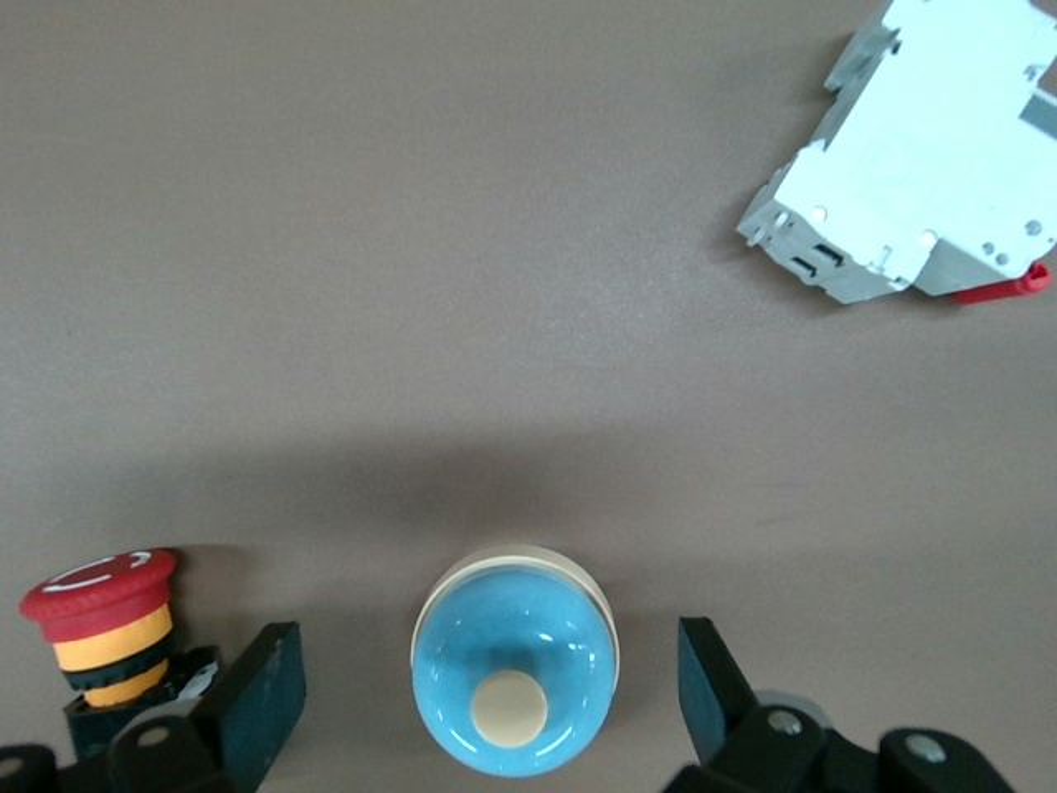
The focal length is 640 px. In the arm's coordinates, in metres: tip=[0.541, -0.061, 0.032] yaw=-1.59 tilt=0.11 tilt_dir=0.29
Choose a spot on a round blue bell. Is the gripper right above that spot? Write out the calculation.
Round blue bell: pixel (514, 664)
Going straight down, the gripper lands at: (492, 621)
Gap right in the image ≈ 0.006 m
Gap up in the image ≈ -0.010 m
Image right, in the arm's axes = (cos(yaw), sin(yaw)) = (cos(-1.59), sin(-1.59)) = (-0.019, -1.000)
Image up, in the arm's axes = (-sin(yaw), cos(yaw)) = (1.000, -0.019)
Move = gap right × image right + gap up × image up = 0.006 × (-0.019, -1.000) + (-0.010) × (1.000, -0.019) = (-0.010, -0.006) m
Target = tip + move = (0.541, -0.061) + (-0.010, -0.006) = (0.531, -0.067) m
Distance to move = √((-0.010)² + (-0.006)²) = 0.012 m
Lined up (within 0.02 m)? 0.012 < 0.02, so yes
